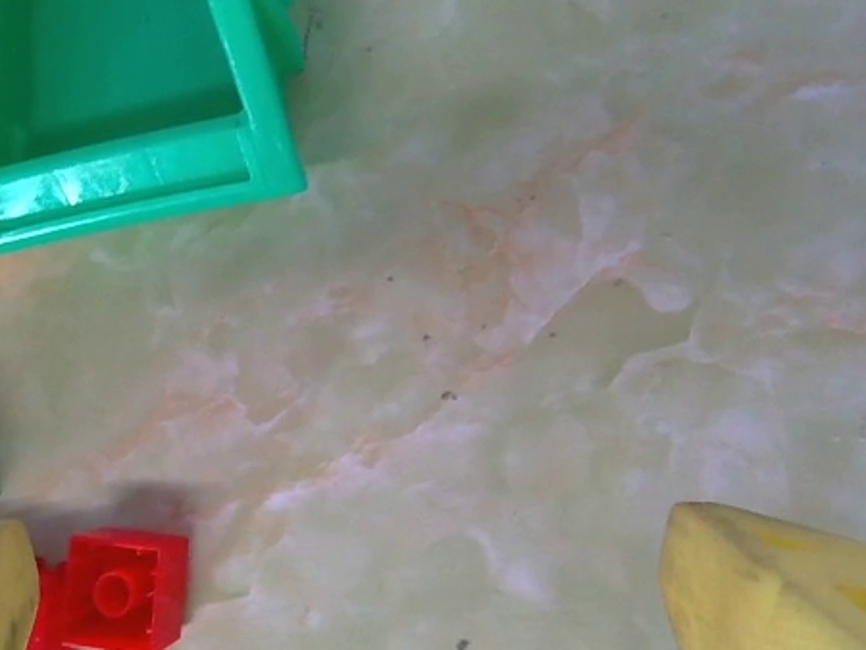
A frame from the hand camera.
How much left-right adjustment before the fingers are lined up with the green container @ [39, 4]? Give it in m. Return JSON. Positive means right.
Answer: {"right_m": -0.120}
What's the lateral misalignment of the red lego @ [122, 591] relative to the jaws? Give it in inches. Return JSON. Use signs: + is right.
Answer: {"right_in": -2.6}
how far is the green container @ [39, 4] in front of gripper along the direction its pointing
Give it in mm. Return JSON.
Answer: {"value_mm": 245}
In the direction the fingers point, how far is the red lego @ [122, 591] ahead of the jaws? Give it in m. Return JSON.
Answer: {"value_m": 0.094}
